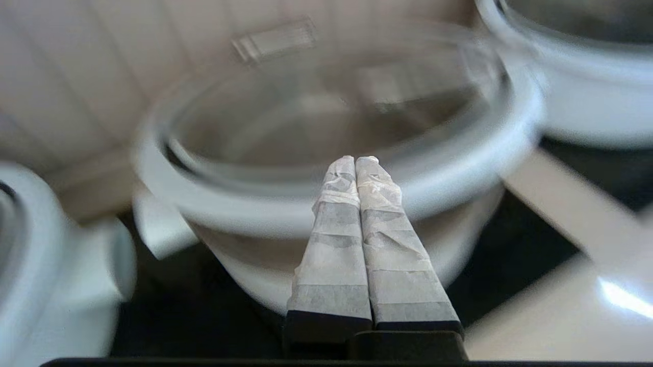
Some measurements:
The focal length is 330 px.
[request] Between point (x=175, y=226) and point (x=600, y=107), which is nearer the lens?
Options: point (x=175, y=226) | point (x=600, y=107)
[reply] point (x=175, y=226)
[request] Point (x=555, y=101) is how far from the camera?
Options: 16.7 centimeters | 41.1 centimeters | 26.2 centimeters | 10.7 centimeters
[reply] 41.1 centimeters
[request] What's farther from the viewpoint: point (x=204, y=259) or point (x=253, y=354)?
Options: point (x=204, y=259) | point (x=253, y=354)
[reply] point (x=204, y=259)
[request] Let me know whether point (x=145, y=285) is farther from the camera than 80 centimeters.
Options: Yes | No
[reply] No
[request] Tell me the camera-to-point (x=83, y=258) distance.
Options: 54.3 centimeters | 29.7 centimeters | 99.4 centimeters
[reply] 29.7 centimeters
